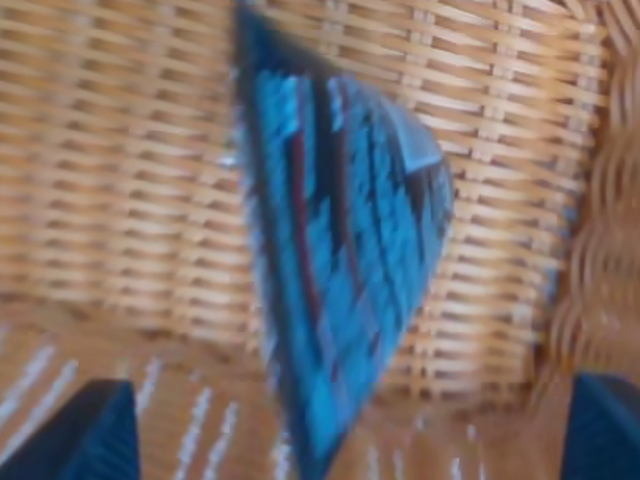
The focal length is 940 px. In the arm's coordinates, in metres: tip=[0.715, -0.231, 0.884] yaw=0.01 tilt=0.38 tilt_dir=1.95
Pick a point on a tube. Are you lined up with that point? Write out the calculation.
Tube: at (340, 252)
Spot straight below the gripper: (394, 367)
Error right in the image ~ -0.008 m
Error up in the image ~ 0.022 m
Image right, in the arm's axes = (cos(yaw), sin(yaw)) = (cos(0.01), sin(0.01)) = (1.000, 0.010)
Image up, in the arm's axes = (-sin(yaw), cos(yaw)) = (-0.010, 1.000)
Move = error right * image right + error up * image up = -0.008 * (1.000, 0.010) + 0.022 * (-0.010, 1.000) = (-0.008, 0.022) m
New position = tip + move = (0.715, -0.231) + (-0.008, 0.022) = (0.707, -0.209) m
Length of the move = sqrt((-0.008)**2 + 0.022**2) = 0.023 m
Lined up (within 0.02 m)? 0.023 >= 0.02, so no
